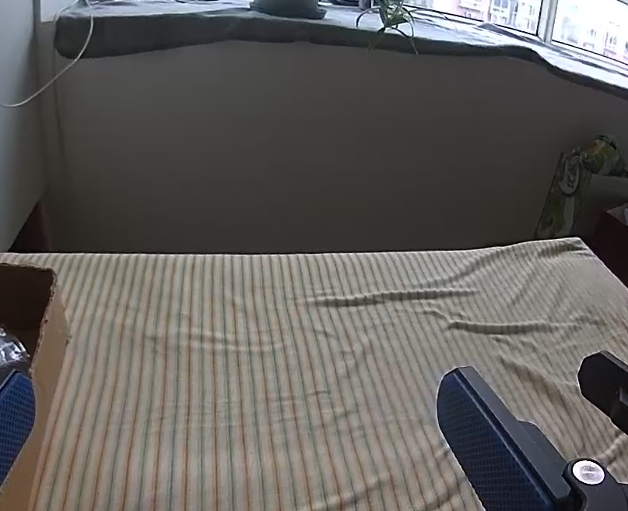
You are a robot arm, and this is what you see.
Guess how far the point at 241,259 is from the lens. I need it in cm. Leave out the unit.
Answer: 47.7
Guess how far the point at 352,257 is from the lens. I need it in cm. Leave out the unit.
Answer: 51.1
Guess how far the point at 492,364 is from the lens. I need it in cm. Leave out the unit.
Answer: 40.2
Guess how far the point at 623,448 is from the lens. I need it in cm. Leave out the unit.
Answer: 32.3
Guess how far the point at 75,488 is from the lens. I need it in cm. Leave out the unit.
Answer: 24.3
